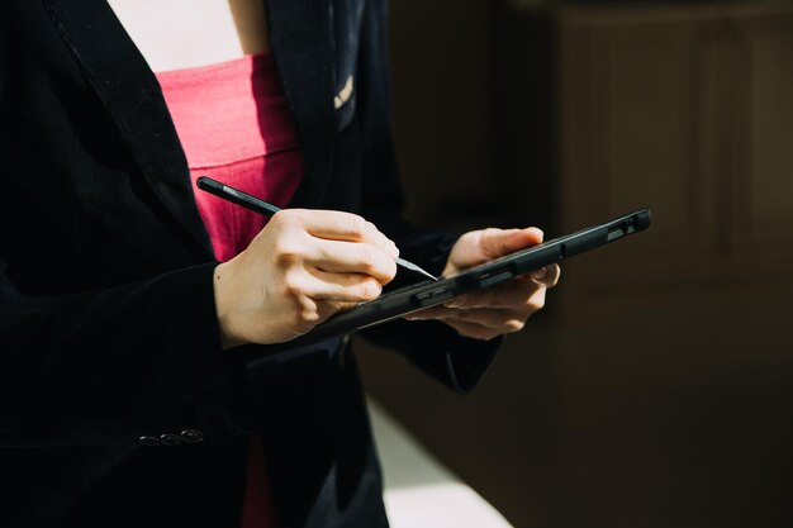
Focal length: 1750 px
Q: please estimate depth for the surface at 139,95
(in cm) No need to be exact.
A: 112
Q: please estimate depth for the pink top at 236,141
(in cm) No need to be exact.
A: 119
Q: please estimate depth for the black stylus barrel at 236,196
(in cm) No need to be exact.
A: 110
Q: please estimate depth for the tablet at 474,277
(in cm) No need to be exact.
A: 108
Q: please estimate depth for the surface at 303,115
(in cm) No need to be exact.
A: 119
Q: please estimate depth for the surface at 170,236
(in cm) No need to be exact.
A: 115
